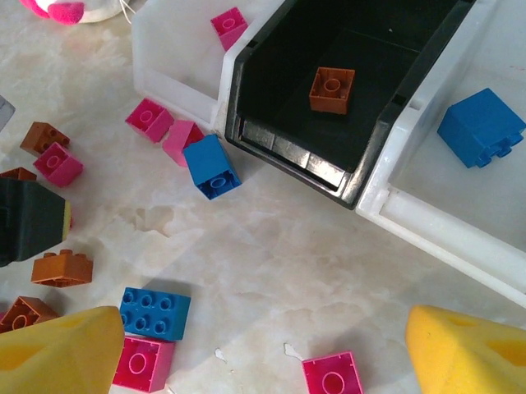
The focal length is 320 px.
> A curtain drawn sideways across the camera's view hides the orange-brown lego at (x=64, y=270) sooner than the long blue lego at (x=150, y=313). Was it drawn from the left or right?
left
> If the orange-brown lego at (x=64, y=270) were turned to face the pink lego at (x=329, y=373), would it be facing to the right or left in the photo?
right
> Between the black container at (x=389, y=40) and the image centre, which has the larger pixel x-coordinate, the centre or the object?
the object
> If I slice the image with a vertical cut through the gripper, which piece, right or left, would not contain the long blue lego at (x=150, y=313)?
right
